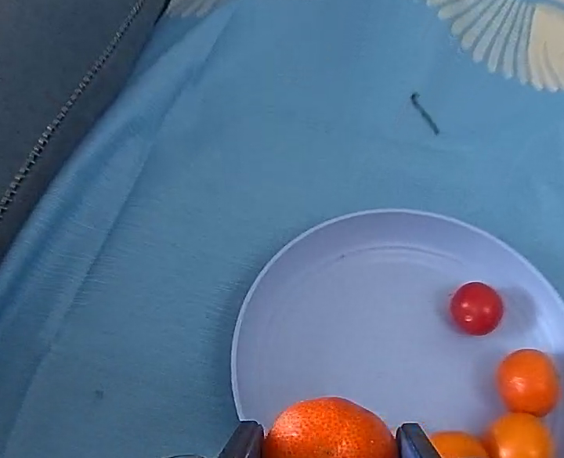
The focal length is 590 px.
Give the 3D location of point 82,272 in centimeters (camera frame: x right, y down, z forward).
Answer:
(-11.5, 2.3, 32.2)

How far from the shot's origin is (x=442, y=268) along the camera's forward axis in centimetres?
33.0

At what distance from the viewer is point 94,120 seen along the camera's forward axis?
0.381m

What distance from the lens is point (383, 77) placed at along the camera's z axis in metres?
0.435

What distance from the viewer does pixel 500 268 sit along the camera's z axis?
1.065ft

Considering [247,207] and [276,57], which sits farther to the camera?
[276,57]

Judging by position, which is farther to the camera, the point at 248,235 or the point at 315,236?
the point at 248,235

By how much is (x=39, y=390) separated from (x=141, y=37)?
28.5cm

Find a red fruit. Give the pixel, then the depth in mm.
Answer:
[476, 307], 301 mm

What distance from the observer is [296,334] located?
0.981 ft

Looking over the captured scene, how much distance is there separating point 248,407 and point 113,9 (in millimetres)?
298

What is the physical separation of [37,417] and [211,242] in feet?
0.463

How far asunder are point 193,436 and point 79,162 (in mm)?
184

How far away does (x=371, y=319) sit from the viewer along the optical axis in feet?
1.021

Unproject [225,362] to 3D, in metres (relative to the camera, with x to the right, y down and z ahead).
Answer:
(-0.030, 0.069, 0.298)

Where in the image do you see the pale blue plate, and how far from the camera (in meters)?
(317, 273), 0.318 meters

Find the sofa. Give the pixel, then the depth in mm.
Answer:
(270, 102), 410 mm

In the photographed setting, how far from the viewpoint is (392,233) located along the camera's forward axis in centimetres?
33.3

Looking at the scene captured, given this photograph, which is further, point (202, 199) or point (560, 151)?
point (560, 151)

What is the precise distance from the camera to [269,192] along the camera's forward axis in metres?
0.366
